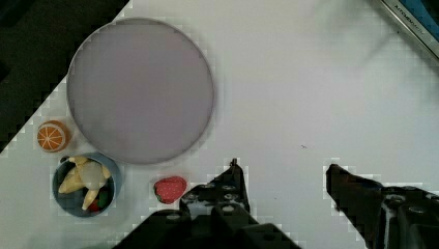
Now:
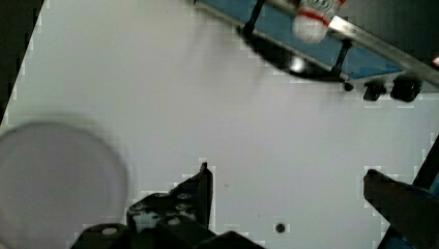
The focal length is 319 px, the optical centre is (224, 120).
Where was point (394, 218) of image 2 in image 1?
on the gripper
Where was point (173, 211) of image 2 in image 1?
on the gripper
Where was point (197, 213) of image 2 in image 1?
on the gripper
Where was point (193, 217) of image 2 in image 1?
on the gripper
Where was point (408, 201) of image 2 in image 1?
on the gripper
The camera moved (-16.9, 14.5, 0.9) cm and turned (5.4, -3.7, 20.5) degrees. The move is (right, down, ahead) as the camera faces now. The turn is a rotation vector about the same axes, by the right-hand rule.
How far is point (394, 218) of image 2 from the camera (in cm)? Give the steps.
In image 1: it moves with the camera, so can't triangulate
Depth by eye ≈ 14.2 cm
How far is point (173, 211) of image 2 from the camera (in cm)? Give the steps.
In image 1: it moves with the camera, so can't triangulate
Depth by eye ≈ 11.0 cm
